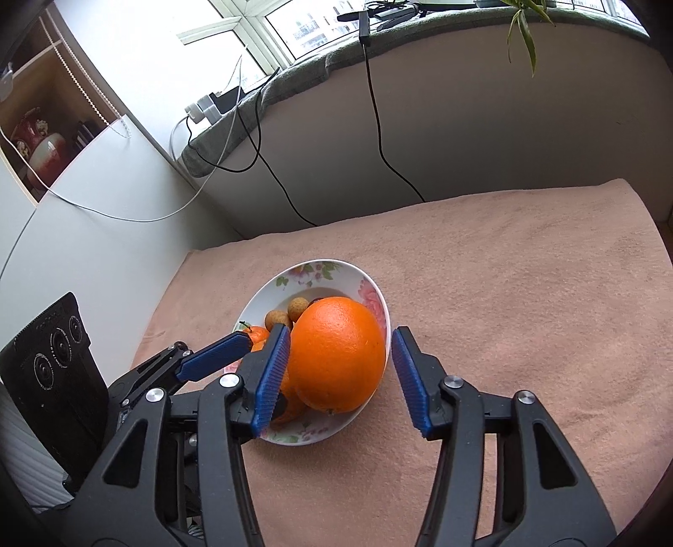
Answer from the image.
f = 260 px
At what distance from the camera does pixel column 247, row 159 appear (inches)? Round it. It's 18 in away.
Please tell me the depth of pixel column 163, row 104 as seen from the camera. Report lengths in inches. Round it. It's 18 in away.
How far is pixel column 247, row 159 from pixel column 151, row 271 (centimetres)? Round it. Around 33 cm.
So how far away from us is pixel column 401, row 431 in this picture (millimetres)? Roughly 155 mm from the viewpoint.
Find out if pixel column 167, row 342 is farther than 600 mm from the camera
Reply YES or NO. NO
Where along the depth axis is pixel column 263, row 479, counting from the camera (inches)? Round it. Depth: 7 in.
